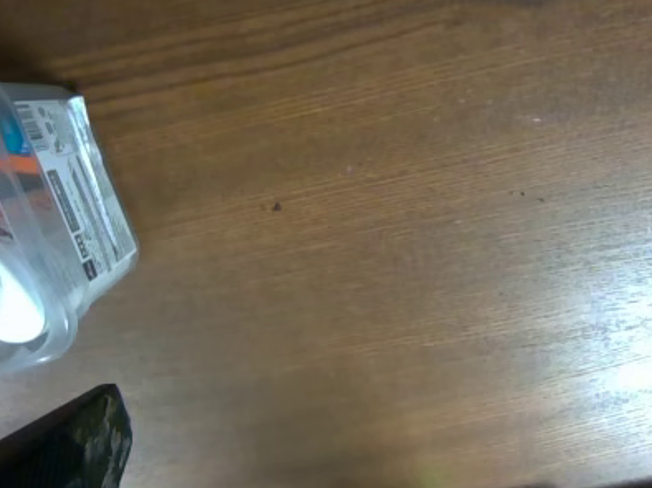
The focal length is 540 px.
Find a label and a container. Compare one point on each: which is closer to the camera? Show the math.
Label: at (80, 189), depth: about 26.7 cm
Container: at (40, 184), depth: about 23.6 cm
Comparison: 23.6 < 26.7
Closer: container
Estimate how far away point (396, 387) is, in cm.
34.2
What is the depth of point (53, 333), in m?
0.23
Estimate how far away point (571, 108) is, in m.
0.29
